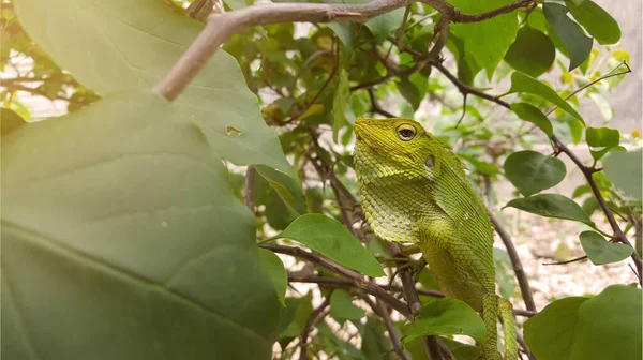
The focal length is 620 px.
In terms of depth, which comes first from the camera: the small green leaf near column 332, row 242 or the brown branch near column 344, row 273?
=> The small green leaf.
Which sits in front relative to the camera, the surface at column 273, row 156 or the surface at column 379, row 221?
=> The surface at column 273, row 156.
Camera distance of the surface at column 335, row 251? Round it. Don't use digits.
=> Twenty centimetres.
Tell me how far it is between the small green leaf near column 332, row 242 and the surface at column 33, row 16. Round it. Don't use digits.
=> Eleven centimetres.
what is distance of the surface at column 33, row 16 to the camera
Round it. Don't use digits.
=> Fifteen centimetres.
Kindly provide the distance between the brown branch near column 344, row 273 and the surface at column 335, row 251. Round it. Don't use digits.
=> Four centimetres.
